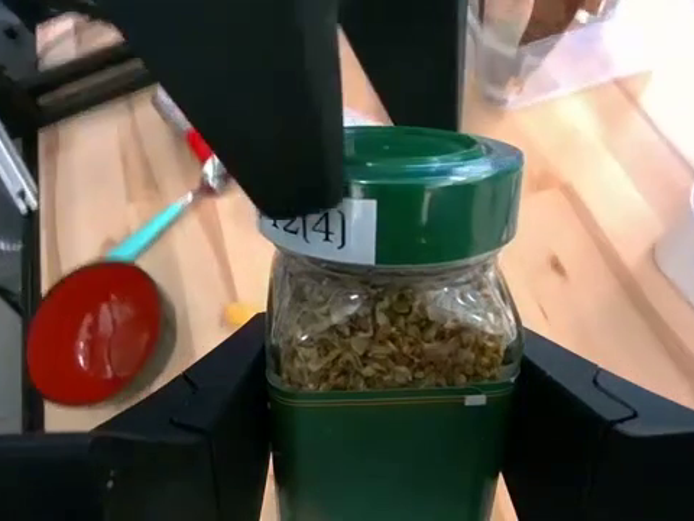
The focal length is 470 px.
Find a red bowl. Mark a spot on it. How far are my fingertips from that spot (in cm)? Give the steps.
Where the fingertips would meet: at (385, 337), depth ≈ 10.9 cm
Red bowl: at (97, 323), depth ≈ 38.0 cm
Forward = object depth - fingertip depth = 38.0 - 10.9 = 27.1 cm
Right of the fingertips ≈ -20.7 cm
Down from the fingertips ≈ 3.5 cm
Distance = √(forward² + right² + down²) = √(27.1² + (-20.7)² + 3.5²) = 34.3 cm
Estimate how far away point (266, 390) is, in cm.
8.4
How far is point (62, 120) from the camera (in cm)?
54.4
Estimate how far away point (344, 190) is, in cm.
6.2
